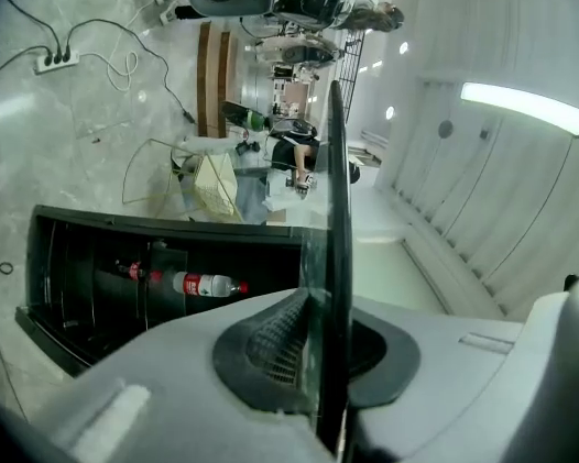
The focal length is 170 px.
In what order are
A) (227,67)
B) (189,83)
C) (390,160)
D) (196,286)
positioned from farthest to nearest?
(390,160), (227,67), (189,83), (196,286)

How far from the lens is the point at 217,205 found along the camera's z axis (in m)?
1.043

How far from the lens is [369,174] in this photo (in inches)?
129.65

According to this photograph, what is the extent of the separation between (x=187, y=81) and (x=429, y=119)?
2982 millimetres

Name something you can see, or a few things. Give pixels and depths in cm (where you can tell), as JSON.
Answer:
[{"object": "bottle", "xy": [205, 285], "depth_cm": 44.7}, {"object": "shelf", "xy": [208, 80], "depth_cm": 119.4}, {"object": "fridge", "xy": [74, 262]}]

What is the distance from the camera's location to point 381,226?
6.274 ft

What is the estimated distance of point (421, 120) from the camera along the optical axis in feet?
5.556

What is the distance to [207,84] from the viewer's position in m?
1.197

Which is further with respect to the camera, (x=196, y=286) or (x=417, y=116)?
(x=417, y=116)

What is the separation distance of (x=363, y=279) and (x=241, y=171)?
5.007ft

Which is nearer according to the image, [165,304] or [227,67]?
[165,304]

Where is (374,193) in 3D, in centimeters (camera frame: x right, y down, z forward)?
(148.7, -65.5, 260.8)

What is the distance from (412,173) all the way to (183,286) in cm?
294.7

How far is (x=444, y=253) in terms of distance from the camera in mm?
1413

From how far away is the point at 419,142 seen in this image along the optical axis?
1.811m

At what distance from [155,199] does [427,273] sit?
2.785 m

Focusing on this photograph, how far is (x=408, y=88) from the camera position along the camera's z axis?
1.554 m

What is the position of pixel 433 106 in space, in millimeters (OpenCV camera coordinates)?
(1983, -1709, 1406)
